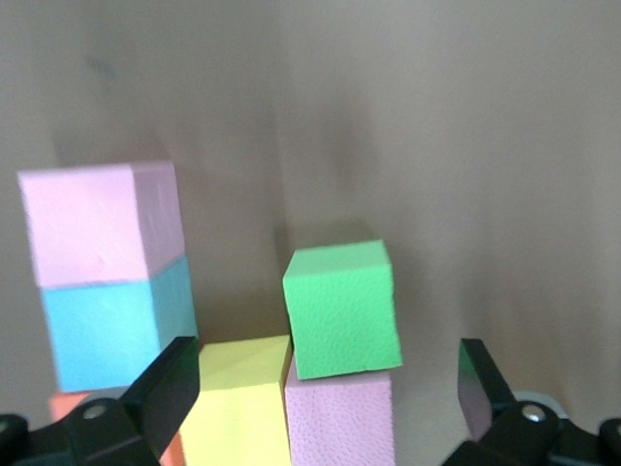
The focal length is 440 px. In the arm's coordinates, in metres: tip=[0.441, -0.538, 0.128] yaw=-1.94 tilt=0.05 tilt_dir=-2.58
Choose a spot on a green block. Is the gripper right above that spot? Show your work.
Green block: pixel (338, 286)
Going straight down, the gripper lands at: (331, 295)
Gap right in the image ~ 0.003 m
Gap up in the image ~ 0.006 m
Image right, in the arm's axes = (cos(yaw), sin(yaw)) = (cos(-1.94), sin(-1.94)) = (-0.361, -0.933)
Image up, in the arm's axes = (-sin(yaw), cos(yaw)) = (0.933, -0.361)
Move = gap right * image right + gap up * image up = 0.003 * (-0.361, -0.933) + 0.006 * (0.933, -0.361) = (0.005, -0.005) m
Goal = tip + move = (0.441, -0.538) + (0.005, -0.005) = (0.446, -0.543) m
Distance to move = sqrt(0.005**2 + (-0.005)**2) = 0.007 m
Lined up (within 0.02 m)? 0.007 < 0.02, so yes
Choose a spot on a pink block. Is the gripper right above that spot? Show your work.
Pink block: pixel (105, 223)
Going straight down, the gripper lands at: (331, 295)
Gap right in the image ~ -0.118 m
Gap up in the image ~ 0.043 m
Image right, in the arm's axes = (cos(yaw), sin(yaw)) = (cos(-1.94), sin(-1.94)) = (-0.361, -0.933)
Image up, in the arm's axes = (-sin(yaw), cos(yaw)) = (0.933, -0.361)
Move = gap right * image right + gap up * image up = -0.118 * (-0.361, -0.933) + 0.043 * (0.933, -0.361) = (0.083, 0.095) m
Goal = tip + move = (0.441, -0.538) + (0.083, 0.095) = (0.524, -0.443) m
Distance to move = sqrt(0.083**2 + 0.095**2) = 0.126 m
Lined up (within 0.02 m)? 0.126 >= 0.02, so no
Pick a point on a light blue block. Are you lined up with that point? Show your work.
Light blue block: pixel (107, 328)
Going straight down, the gripper lands at: (331, 295)
Gap right in the image ~ -0.121 m
Gap up in the image ~ -0.014 m
Image right, in the arm's axes = (cos(yaw), sin(yaw)) = (cos(-1.94), sin(-1.94)) = (-0.361, -0.933)
Image up, in the arm's axes = (-sin(yaw), cos(yaw)) = (0.933, -0.361)
Move = gap right * image right + gap up * image up = -0.121 * (-0.361, -0.933) + (-0.014) * (0.933, -0.361) = (0.031, 0.118) m
Goal = tip + move = (0.441, -0.538) + (0.031, 0.118) = (0.472, -0.420) m
Distance to move = sqrt(0.031**2 + 0.118**2) = 0.122 m
Lined up (within 0.02 m)? 0.122 >= 0.02, so no
